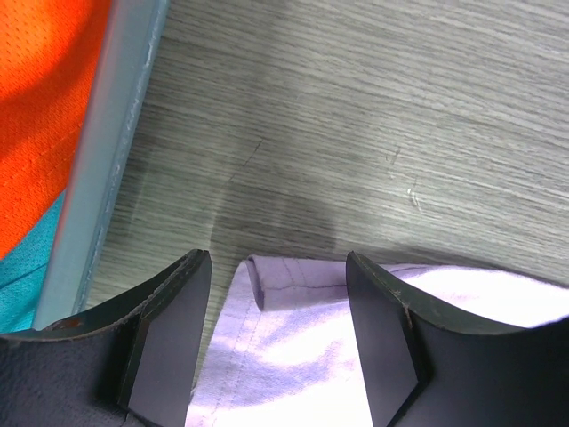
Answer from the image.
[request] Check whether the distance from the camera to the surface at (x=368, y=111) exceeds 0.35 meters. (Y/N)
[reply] N
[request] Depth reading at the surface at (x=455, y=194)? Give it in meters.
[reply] Roughly 0.17 meters
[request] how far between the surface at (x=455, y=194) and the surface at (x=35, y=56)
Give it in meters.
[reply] Roughly 0.16 meters
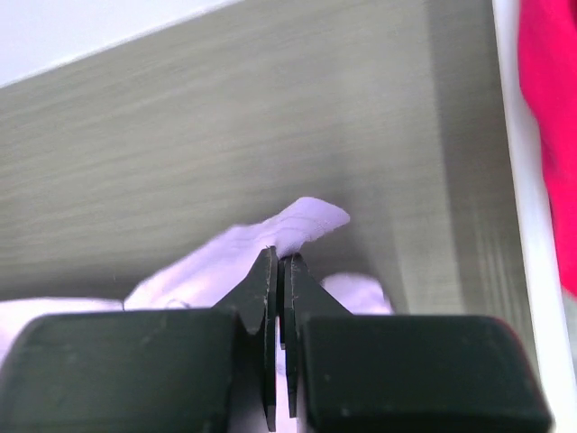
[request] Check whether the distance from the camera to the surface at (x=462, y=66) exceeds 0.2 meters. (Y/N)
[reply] Y
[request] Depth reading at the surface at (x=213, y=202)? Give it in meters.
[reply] Roughly 0.35 meters
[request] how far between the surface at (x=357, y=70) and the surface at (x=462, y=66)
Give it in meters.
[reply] Roughly 0.08 meters
